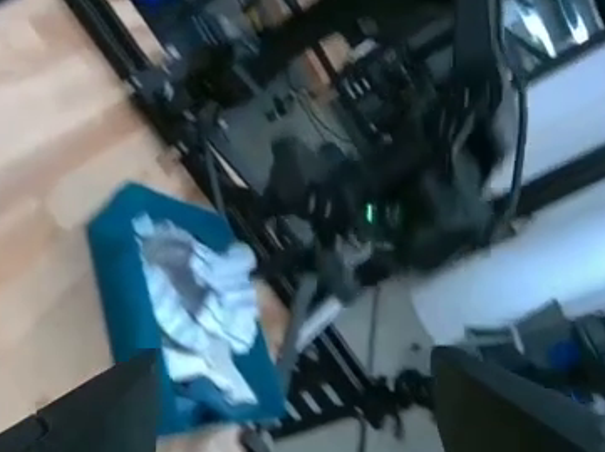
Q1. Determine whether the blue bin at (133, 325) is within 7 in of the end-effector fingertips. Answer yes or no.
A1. no

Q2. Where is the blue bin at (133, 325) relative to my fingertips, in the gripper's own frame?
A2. 4.9 in to the left, then 6.3 in down, then 14.6 in forward

